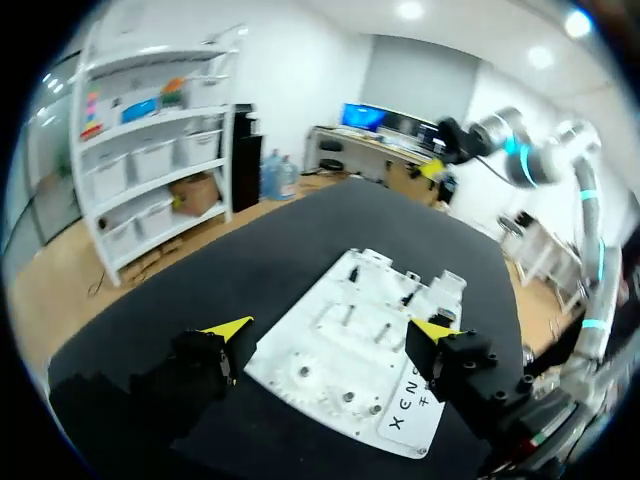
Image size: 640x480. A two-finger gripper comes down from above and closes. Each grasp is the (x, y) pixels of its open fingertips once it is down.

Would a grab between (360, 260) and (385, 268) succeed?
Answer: No

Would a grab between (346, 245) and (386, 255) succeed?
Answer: No

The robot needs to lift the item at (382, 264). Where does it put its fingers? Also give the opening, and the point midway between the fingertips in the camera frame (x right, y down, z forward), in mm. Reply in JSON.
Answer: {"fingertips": [[356, 252], [395, 274]], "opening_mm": 89, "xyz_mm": [88, 36, 398]}

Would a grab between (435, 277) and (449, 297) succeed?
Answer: No

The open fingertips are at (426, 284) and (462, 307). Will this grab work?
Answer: No

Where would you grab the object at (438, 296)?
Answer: [[430, 279], [463, 301]]

